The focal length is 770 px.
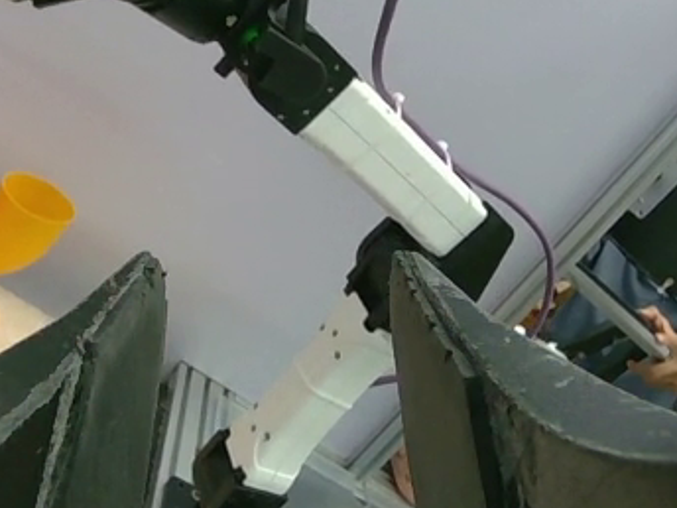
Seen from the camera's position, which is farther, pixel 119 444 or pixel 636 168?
pixel 636 168

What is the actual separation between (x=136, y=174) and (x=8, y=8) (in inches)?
9.59

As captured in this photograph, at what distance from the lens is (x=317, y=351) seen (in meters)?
0.660

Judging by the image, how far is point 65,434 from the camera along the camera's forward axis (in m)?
0.079

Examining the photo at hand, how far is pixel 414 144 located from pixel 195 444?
0.555 m

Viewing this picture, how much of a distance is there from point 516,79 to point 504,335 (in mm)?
848

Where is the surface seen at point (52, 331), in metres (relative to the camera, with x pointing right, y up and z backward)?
(-0.039, -0.010, -0.102)

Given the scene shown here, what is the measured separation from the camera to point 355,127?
0.503 m

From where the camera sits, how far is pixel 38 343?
98 mm

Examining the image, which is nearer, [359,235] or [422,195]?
[422,195]

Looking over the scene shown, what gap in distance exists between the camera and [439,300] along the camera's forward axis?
0.118 m

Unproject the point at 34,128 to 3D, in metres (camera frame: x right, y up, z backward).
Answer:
(-0.367, 0.150, -0.891)

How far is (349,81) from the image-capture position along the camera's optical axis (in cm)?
48.2

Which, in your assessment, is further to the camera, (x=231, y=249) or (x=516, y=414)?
(x=231, y=249)

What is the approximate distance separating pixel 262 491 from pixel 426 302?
62.0 cm

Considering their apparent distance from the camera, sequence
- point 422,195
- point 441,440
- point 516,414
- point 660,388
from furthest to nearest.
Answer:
point 660,388 → point 422,195 → point 441,440 → point 516,414

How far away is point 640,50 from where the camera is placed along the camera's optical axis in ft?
2.961

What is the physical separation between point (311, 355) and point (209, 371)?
0.434 m

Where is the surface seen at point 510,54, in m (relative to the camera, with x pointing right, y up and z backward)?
(0.198, 0.231, -0.888)

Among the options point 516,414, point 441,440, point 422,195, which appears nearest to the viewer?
point 516,414

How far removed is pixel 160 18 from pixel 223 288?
1.999ft

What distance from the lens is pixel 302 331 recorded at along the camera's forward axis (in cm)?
104.2

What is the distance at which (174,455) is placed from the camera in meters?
0.900
